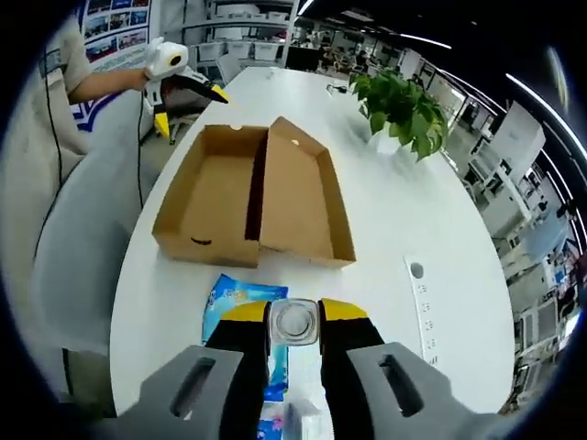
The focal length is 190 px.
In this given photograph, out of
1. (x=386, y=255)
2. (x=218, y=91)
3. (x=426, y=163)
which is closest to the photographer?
(x=218, y=91)

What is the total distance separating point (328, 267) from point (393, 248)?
0.16 m

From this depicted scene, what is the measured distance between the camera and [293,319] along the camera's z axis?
0.10 metres

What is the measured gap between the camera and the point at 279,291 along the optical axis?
25.2 centimetres

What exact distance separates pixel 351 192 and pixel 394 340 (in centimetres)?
34.2

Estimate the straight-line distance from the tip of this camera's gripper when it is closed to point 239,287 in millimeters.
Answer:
147

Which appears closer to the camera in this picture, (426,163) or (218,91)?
(218,91)

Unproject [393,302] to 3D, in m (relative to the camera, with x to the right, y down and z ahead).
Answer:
(0.184, 0.160, 0.302)

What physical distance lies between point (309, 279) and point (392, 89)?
51.7 cm

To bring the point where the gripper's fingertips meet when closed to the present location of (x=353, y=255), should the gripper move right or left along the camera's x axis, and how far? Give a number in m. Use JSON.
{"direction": "right", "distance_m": 0.084}

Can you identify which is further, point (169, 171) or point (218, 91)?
point (169, 171)

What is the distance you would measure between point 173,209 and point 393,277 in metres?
0.42

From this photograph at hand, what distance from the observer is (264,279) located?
296 mm

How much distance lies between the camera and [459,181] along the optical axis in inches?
26.79

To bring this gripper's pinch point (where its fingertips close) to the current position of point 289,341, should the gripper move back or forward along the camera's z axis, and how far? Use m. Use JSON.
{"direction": "back", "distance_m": 0.042}

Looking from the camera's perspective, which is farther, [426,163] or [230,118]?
[426,163]

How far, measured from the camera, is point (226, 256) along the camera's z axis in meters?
0.26

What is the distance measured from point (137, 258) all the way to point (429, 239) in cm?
65.7

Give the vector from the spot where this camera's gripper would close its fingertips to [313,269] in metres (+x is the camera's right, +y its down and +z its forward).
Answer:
(0.021, 0.034, 0.193)

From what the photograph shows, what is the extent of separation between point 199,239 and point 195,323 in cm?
13.2

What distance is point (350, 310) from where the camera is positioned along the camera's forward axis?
0.09 m

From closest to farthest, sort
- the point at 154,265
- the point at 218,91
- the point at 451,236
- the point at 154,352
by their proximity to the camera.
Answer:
the point at 154,352 → the point at 154,265 → the point at 218,91 → the point at 451,236

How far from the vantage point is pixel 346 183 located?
0.47 m

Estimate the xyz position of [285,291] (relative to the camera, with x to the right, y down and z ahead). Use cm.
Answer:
(-1.2, 10.4, 25.3)

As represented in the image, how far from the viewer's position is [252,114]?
622 mm

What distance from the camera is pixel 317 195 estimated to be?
392mm

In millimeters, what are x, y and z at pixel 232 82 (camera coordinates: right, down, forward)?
(-355, -774, 874)
